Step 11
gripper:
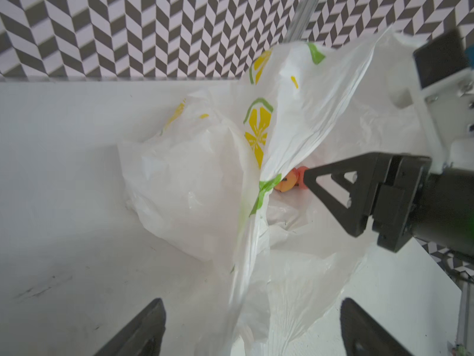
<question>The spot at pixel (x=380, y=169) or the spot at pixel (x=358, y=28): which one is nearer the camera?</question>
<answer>The spot at pixel (x=380, y=169)</answer>
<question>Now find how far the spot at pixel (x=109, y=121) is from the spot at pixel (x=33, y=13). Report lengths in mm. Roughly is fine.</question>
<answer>138 mm</answer>
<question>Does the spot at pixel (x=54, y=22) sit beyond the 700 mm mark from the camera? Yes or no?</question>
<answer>No</answer>
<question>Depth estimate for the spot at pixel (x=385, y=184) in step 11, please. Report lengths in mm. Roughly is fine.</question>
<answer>145 mm</answer>
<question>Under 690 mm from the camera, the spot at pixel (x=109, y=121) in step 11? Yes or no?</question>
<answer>Yes</answer>
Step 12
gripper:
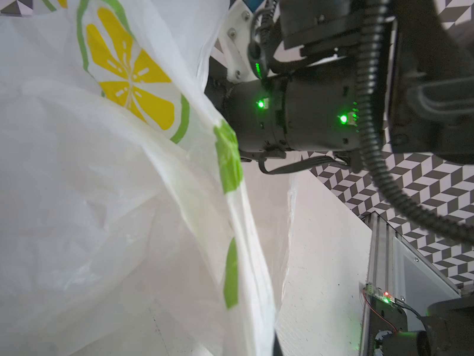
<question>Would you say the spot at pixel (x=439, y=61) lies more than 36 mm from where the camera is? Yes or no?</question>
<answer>Yes</answer>
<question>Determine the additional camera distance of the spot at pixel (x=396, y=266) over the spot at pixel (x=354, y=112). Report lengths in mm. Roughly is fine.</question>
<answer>304 mm</answer>
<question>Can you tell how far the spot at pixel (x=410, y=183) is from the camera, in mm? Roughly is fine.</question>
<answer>431 mm</answer>
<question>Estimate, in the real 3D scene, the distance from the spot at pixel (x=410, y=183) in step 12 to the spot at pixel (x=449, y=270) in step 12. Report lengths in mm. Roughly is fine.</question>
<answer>256 mm</answer>
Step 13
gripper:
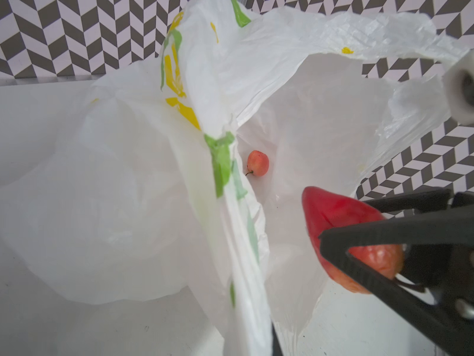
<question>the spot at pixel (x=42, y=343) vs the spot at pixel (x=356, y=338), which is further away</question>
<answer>The spot at pixel (x=356, y=338)</answer>
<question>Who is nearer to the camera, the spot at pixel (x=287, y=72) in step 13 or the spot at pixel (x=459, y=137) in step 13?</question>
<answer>The spot at pixel (x=287, y=72) in step 13</answer>
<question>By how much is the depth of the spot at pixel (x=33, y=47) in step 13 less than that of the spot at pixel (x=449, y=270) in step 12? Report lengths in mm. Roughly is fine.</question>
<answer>161 mm</answer>
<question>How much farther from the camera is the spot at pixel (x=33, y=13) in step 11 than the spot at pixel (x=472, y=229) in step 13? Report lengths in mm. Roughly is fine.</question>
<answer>215 mm</answer>
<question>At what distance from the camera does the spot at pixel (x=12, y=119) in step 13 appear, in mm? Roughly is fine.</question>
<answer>265 mm</answer>
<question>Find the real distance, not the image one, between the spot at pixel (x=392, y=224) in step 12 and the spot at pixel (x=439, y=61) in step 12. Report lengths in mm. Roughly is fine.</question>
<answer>549 mm</answer>
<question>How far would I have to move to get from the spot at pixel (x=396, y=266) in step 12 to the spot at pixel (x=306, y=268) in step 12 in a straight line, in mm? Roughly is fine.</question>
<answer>259 mm</answer>
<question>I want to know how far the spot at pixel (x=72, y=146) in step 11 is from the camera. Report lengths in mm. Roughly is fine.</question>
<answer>280 mm</answer>
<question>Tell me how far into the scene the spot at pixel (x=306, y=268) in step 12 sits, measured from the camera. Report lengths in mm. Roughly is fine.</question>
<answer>302 mm</answer>
